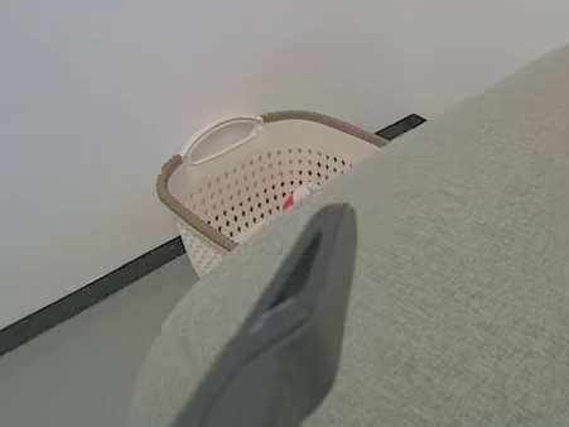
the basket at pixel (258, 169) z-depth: 91 centimeters
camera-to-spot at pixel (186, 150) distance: 88 centimeters
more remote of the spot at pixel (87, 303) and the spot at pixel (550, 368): the spot at pixel (87, 303)
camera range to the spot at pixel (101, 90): 79 centimeters
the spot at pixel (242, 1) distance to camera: 83 centimeters
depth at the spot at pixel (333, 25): 93 centimeters
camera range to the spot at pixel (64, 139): 80 centimeters
